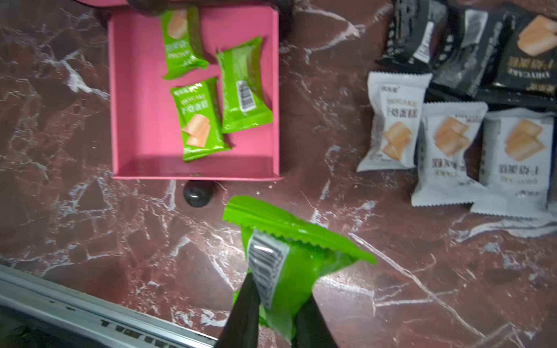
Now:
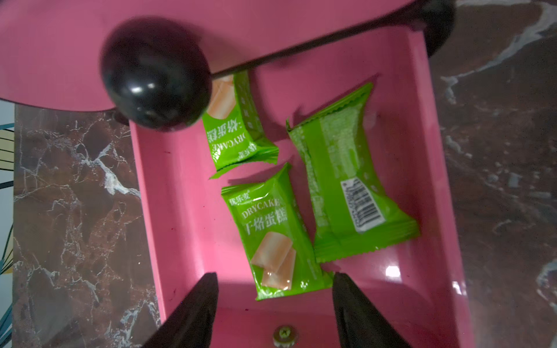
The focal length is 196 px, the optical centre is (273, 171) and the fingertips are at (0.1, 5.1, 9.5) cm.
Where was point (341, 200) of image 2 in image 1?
[235, 92]
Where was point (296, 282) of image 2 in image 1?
[208, 144]
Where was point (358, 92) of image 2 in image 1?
[254, 39]
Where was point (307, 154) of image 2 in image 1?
[222, 67]
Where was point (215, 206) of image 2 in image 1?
[163, 99]
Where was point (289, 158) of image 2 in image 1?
[215, 76]
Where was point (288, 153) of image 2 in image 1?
[214, 72]
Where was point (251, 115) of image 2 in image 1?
[195, 42]
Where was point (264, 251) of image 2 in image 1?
[191, 125]
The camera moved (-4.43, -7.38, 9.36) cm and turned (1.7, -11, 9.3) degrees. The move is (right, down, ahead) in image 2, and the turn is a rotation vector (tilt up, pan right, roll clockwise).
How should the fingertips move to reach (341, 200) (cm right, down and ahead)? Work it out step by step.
Match in image 1: (235, 92)
Lens distortion: small, but non-square pixels can throw off triangulation
Depth ~ 9.8 cm
Right of the camera = (x - centre x) * depth / focal length = (341 - 273) * 9.8 / 196 = 3.4 cm
Down from the camera = (y - centre y) * depth / focal length = (200 - 171) * 9.8 / 196 = 1.5 cm
Offset = (right, down, depth) - fingertips = (3.4, 1.5, 9.8) - (0.1, 5.1, 9.5) = (3.3, -3.6, 0.3) cm
If I closed now, would that point be between the fingertips? no
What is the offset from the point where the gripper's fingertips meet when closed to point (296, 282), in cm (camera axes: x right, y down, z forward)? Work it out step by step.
Match in image 1: (208, 144)
Lens distortion: small, but non-square pixels can throw off triangulation
Depth ~ 11.7 cm
Right of the camera ~ 1.3 cm
Down from the camera ~ 6.2 cm
Offset = (right, down, depth) - fingertips = (1.3, 6.2, 11.7) - (0.1, 5.1, 9.5) = (1.2, 1.1, 2.2) cm
If I closed now, would that point be between the fingertips? no
